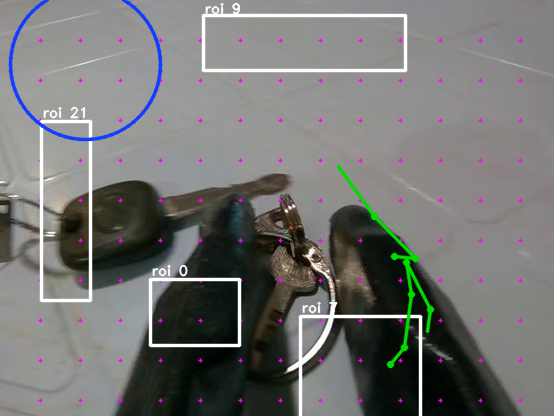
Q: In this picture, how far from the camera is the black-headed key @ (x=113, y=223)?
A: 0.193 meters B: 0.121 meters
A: B
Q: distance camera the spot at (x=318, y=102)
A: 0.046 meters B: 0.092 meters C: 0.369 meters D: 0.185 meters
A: D
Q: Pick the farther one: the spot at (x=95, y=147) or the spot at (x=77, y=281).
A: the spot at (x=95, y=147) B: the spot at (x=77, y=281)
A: A
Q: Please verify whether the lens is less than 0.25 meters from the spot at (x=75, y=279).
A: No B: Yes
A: B
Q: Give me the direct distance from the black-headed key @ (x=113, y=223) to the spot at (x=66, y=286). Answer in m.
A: 0.025 meters
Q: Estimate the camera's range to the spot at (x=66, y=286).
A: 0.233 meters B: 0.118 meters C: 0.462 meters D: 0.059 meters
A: B
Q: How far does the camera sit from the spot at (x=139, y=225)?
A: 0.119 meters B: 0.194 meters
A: A
